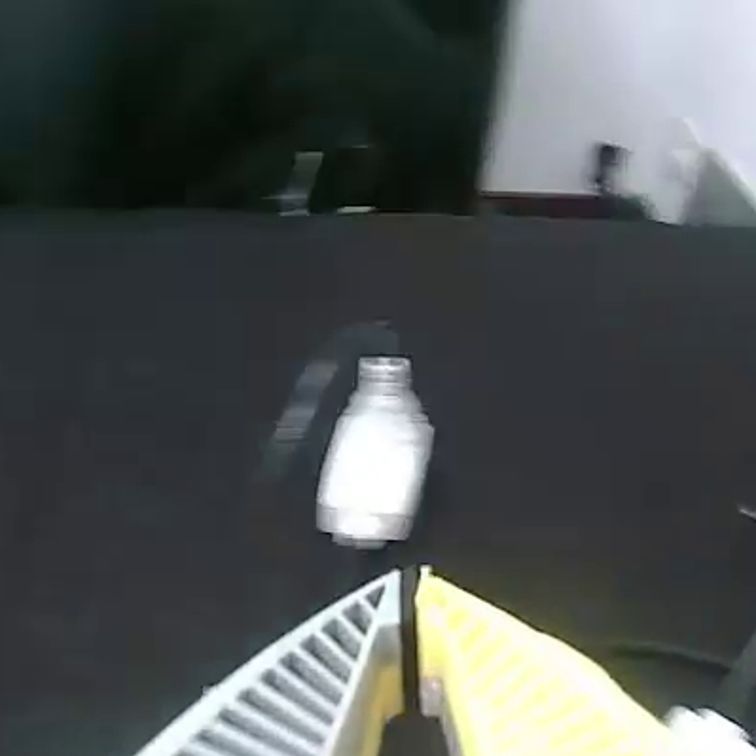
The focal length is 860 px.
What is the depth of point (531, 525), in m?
0.326
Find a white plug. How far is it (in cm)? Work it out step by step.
Location: (372, 474)
Opposite edges: (357, 547), (399, 358)
Span in pixels = sqrt((399 - 357)**2 + (547 - 358)**2) = 194 px
Actual span ~ 6.9 cm
Distance from the camera = focal length * actual span / span in pixels = 860 * 6.9 / 194 = 30.6 cm
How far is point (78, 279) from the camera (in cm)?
40.4
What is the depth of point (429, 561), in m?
0.310
